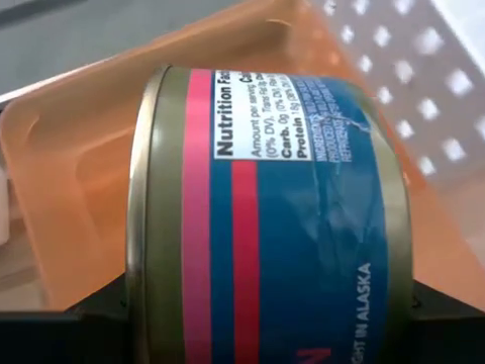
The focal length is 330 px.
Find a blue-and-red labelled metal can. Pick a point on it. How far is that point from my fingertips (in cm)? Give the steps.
Where the fingertips would meet: pixel (250, 242), depth ≈ 11.0 cm
Blue-and-red labelled metal can: pixel (270, 259), depth ≈ 4.9 cm
Forward = object depth - fingertip depth = 4.9 - 11.0 = -6.1 cm
Right of the fingertips ≈ -0.3 cm
Down from the fingertips ≈ -0.8 cm
Total distance = sqrt(forward^2 + right^2 + down^2) = sqrt((-6.1)^2 + (-0.3)^2 + (-0.8)^2) = 6.2 cm
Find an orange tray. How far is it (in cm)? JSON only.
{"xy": [68, 124], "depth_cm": 21.8}
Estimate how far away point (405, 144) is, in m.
0.16
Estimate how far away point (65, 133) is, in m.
0.22
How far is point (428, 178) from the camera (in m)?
0.15
